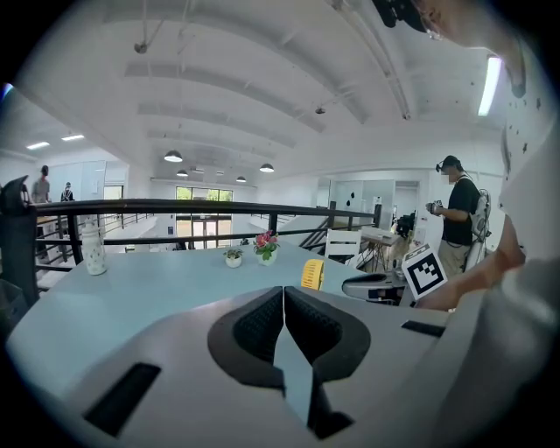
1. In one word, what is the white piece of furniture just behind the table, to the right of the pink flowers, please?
Chair
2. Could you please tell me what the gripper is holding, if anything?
The gripper does not appear to be holding anything.
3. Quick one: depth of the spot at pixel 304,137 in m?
~4.51 metres.
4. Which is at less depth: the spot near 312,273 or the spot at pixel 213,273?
The spot near 312,273.
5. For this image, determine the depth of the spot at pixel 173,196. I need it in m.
~5.19 metres.
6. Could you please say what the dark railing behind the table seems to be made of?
The railing seems to be made of metal.
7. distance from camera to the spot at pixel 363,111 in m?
~2.41 metres.
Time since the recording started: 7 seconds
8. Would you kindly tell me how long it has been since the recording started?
It has been 7 seconds since the recording started.
